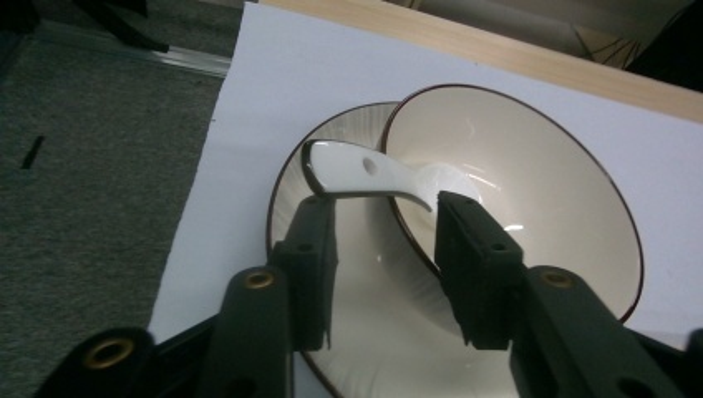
Figure out whether the plate located at column 350, row 123 or the spoon located at column 373, row 176 is nearer the camera. Tell me briefly.
The spoon, it seems.
What's the distance to pixel column 416, row 120 from the camera position? A rough figure will do. Answer in a sentence.
The depth is 16 centimeters.
Depth of pixel column 438, row 229 from the viewer? A rough figure will do. Tell me briefly.
About 10 centimeters from the camera.
How far does the bowl located at column 533, row 189 lie from the point of view of this shot? A rough figure will do. Answer in a sentence.
I'd say 19 centimeters.
Can you measure pixel column 435, row 88 to the bowl located at column 533, row 189? A rough figure will do. Answer in a sentence.
They're about 8 centimeters apart.
How much larger is the depth of pixel column 524, row 65 than that of pixel column 435, row 88? A rough figure will do. Answer in a sentence.
I'd say 22 centimeters.
